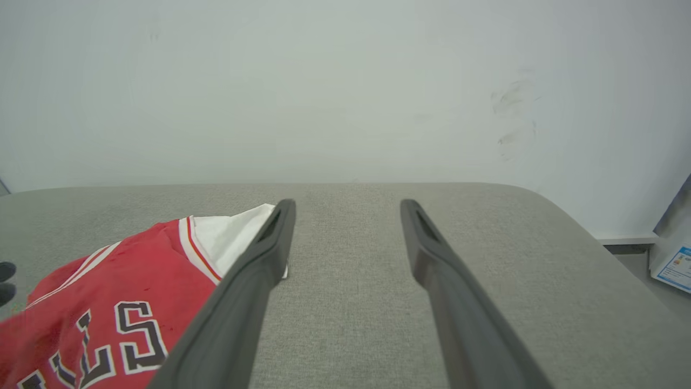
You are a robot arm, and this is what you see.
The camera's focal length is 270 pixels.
camera to the garment seen at (x=135, y=270) distance pls
Report lengths in mm. Roughly is fine. Say it as you would aloud.
Answer: Two hundred thirty-one millimetres.
What's the camera's distance to the point at (x=310, y=247) in mm? Roughly is fine. Say it as you would aloud.
Answer: Three hundred eighteen millimetres.
Roughly how far is the point at (x=609, y=296) from the garment seen at (x=135, y=270) in the actual scene in mm? Roughly is fine. Say it as you would aloud.
Answer: Four hundred sixty-nine millimetres.
what is distance of the point at (x=466, y=125) to the camera
Report lengths in mm. Roughly is fine. Say it as you would aloud.
Answer: Five hundred ninety-four millimetres.
depth of the point at (x=578, y=252)
Report lengths in mm. Roughly is fine. Say it as you would aloud.
Answer: Three hundred twenty-one millimetres.
Looking at this photo, what's the depth of the point at (x=624, y=186) in mm? Roughly is fine. Say it as you would aloud.
Answer: Six hundred sixty millimetres.
Which one is farther, camera-wise: the point at (x=609, y=296) or the point at (x=613, y=169)?
Answer: The point at (x=613, y=169).
From the camera, how far is the point at (x=212, y=92) in mm? Roughly is fine. Say it as you would aloud.
Answer: Five hundred seventy-five millimetres.
